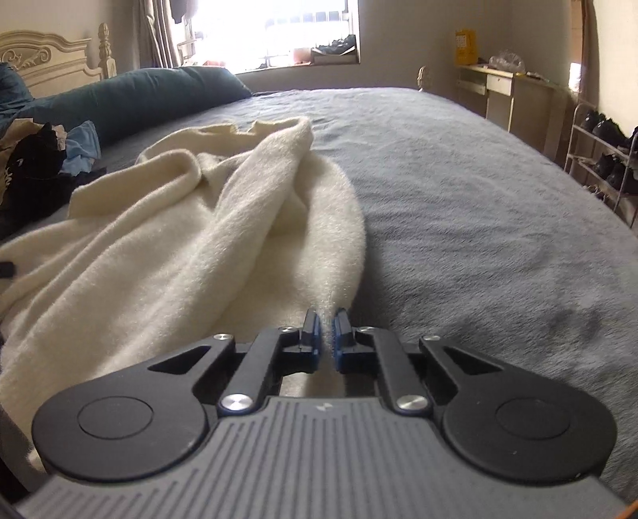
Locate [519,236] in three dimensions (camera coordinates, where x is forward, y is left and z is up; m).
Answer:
(0.246, -0.188, 0.017)

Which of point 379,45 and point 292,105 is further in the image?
point 379,45

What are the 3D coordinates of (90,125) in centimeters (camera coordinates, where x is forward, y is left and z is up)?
(60.8, 68.4, 37.5)

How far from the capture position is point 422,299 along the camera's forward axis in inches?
7.60

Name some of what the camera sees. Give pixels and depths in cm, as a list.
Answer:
- grey bed [479, 192]: 32.3 cm
- blue pillow [152, 96]: 87.8 cm

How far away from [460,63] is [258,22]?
74.05 inches

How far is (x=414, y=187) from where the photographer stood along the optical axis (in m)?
0.335

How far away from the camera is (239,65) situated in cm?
238.7

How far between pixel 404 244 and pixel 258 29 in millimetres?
2941

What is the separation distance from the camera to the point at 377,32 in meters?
1.596

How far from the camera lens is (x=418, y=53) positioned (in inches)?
64.58

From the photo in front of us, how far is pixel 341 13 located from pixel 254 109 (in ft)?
6.814

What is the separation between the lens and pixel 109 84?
2.454 ft

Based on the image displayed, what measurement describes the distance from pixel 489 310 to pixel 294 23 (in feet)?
9.673

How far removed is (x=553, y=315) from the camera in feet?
0.535

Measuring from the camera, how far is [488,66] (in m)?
1.228

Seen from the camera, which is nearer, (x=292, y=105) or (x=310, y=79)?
(x=292, y=105)

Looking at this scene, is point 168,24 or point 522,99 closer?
point 522,99
